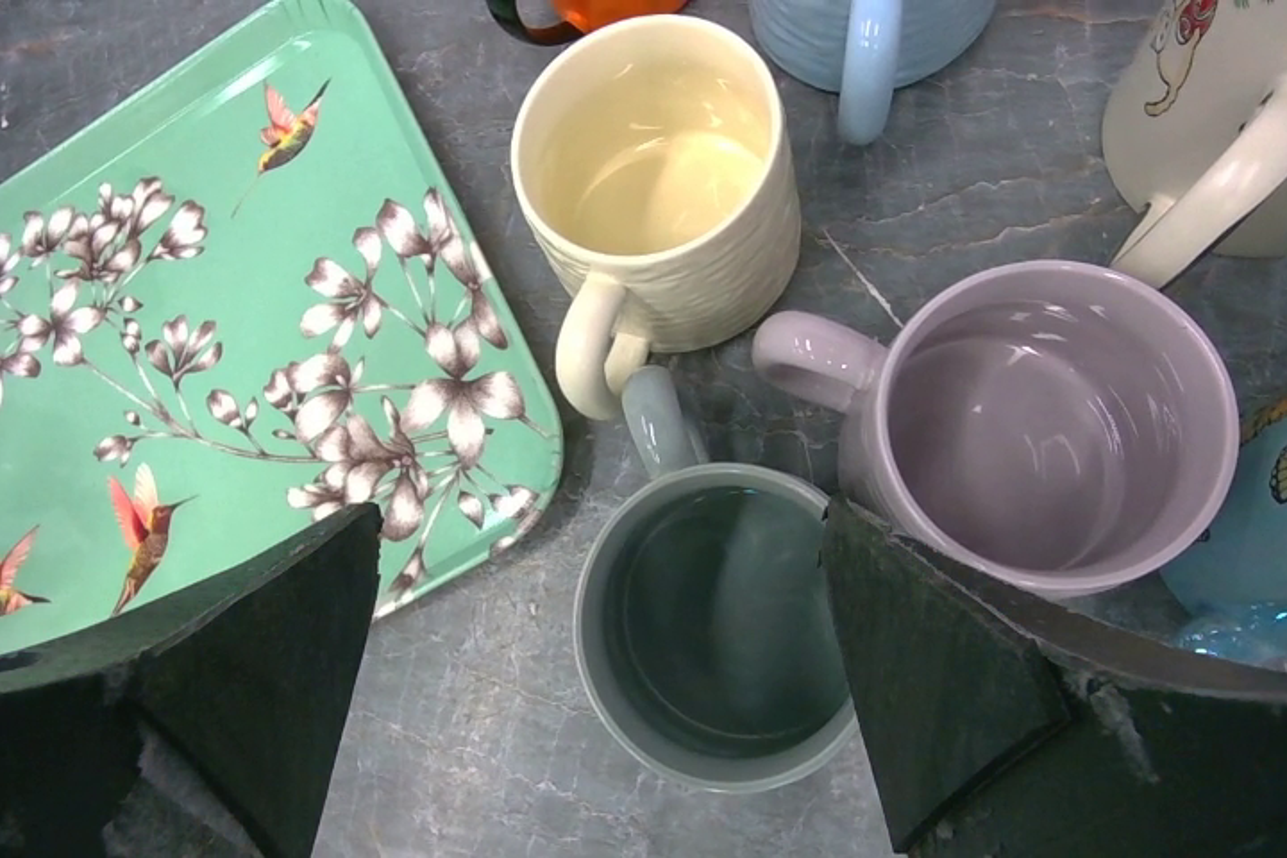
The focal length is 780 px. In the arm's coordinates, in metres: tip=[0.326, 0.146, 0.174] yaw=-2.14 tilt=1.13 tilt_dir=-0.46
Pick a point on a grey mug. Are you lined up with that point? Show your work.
Grey mug: pixel (708, 660)
Going straight down, the gripper lands at: (699, 563)
Gap right in the picture ≈ 0.002 m
Gap up in the picture ≈ -0.037 m
Picture right, in the arm's axes = (cos(yaw), sin(yaw)) = (cos(-2.14), sin(-2.14)) = (-0.539, -0.842)
Picture up, in the arm's axes = (-sin(yaw), cos(yaw)) = (0.842, -0.539)
Move = gap right × picture right + gap up × picture up = 0.002 × (-0.539, -0.842) + (-0.037) × (0.842, -0.539) = (-0.032, 0.018) m
Target = tip + move = (0.326, 0.146) + (-0.032, 0.018) = (0.294, 0.164) m
Length of the move = √((-0.032)² + 0.018²) = 0.037 m
Lined up (within 0.02 m)? 0.037 ≥ 0.02, so no
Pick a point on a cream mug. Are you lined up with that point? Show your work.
Cream mug: pixel (1250, 63)
Going straight down, the gripper lands at: (699, 563)
Gap right in the picture ≈ 0.166 m
Gap up in the picture ≈ 0.127 m
Picture right, in the arm's axes = (cos(yaw), sin(yaw)) = (cos(-2.14), sin(-2.14)) = (-0.539, -0.842)
Picture up, in the arm's axes = (-sin(yaw), cos(yaw)) = (0.842, -0.539)
Move = gap right × picture right + gap up × picture up = 0.166 × (-0.539, -0.842) + 0.127 × (0.842, -0.539) = (0.017, -0.208) m
Target = tip + move = (0.326, 0.146) + (0.017, -0.208) = (0.343, -0.062) m
Length of the move = √(0.017² + (-0.208)²) = 0.209 m
Lined up (within 0.02 m)? 0.209 ≥ 0.02, so no
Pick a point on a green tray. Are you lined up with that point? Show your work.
Green tray: pixel (272, 353)
Going straight down, the gripper lands at: (699, 563)
Gap right in the picture ≈ -0.199 m
Gap up in the picture ≈ 0.101 m
Picture right, in the arm's axes = (cos(yaw), sin(yaw)) = (cos(-2.14), sin(-2.14)) = (-0.539, -0.842)
Picture up, in the arm's axes = (-sin(yaw), cos(yaw)) = (0.842, -0.539)
Move = gap right × picture right + gap up × picture up = -0.199 × (-0.539, -0.842) + 0.101 × (0.842, -0.539) = (0.192, 0.113) m
Target = tip + move = (0.326, 0.146) + (0.192, 0.113) = (0.518, 0.259) m
Length of the move = √(0.192² + 0.113²) = 0.223 m
Lined up (within 0.02 m)? 0.223 ≥ 0.02, so no
